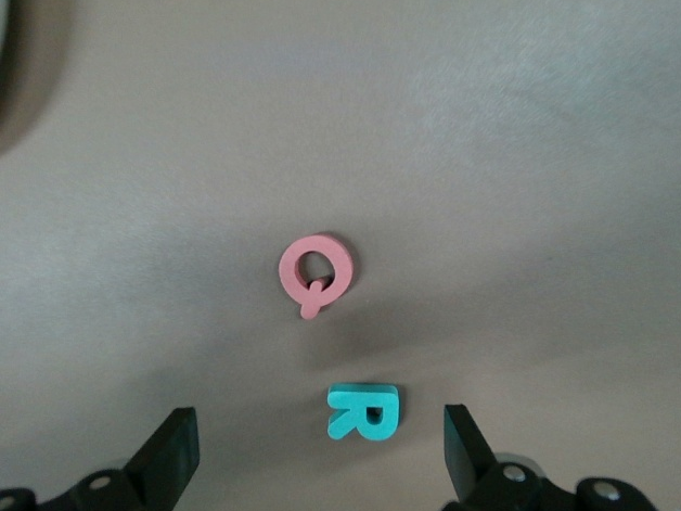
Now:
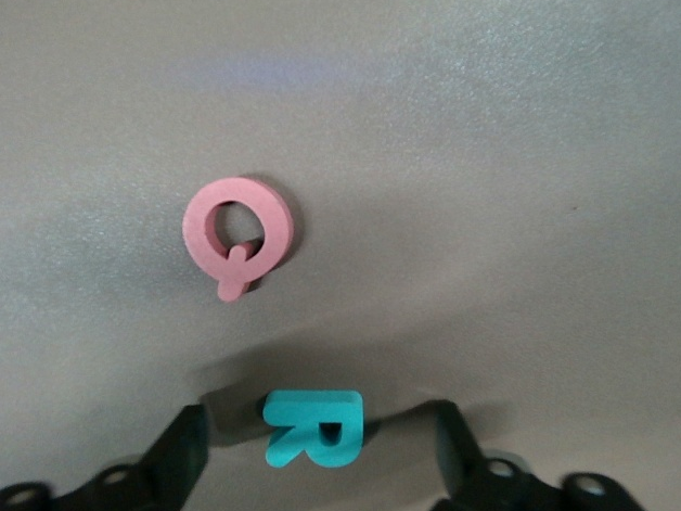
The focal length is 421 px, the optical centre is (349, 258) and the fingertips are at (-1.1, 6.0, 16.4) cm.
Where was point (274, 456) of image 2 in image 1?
[334, 430]
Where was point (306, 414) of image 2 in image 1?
[357, 401]
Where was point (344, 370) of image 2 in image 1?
[385, 370]
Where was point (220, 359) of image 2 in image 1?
[298, 359]
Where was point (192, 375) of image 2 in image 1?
[276, 371]
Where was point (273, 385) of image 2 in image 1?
[335, 379]
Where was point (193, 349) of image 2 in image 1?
[279, 351]
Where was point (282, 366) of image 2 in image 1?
[342, 365]
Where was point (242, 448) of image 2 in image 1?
[310, 424]
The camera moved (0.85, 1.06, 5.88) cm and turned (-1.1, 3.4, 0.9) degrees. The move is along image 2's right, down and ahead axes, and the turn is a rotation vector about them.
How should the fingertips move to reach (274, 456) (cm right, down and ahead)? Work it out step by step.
Match in image 1: (334, 430)
Lens distortion: small
Corrected for the turn = (334, 430) rotated by (1.1, -3.4, -0.9) degrees = (312, 422)
Disparity in x = 312 − 274 = 38 px
Pixels from centre = 312 − 349 = -37 px
Depth = (focal length × move right − pixels from centre × move ahead) ÷ disparity = (421 × 0.85 − (-37) × 5.88) ÷ 38 = (357.85 − (-217.56)) ÷ 38 = 575.41 ÷ 38 = 15.1 cm
Right of the camera = (x − centre x) × depth ÷ focal length = (274 − 349) × 15.1 ÷ 421 = -2.7 cm
Down from the camera = (y − centre y) × depth ÷ focal length = (456 − 258) × 15.1 ÷ 421 = 7.1 cm
From the fingertips = (right, down, depth) − fingertips = (-2.7, 7.1, 15.1) − (-1.1, 6.0, 16.4) = (-1.6, 1.1, -1.3) cm
Between the fingers? maybe
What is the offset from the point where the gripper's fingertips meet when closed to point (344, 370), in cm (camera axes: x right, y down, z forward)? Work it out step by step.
Match in image 1: (385, 370)
Lens distortion: small, but the point shifts too little to triangulate reliably
Estimated depth ≈ 14.5 cm
Right of the camera = (x − centre x) × depth ÷ focal length = (344 − 349) × 14.5 ÷ 421 = -0.2 cm
Down from the camera = (y − centre y) × depth ÷ focal length = (370 − 258) × 14.5 ÷ 421 = 3.9 cm
From the fingertips = (right, down, depth) − fingertips = (-0.2, 3.9, 14.5) − (-1.1, 6.0, 16.4) = (0.9, -2.1, -1.9) cm
Between the fingers? no
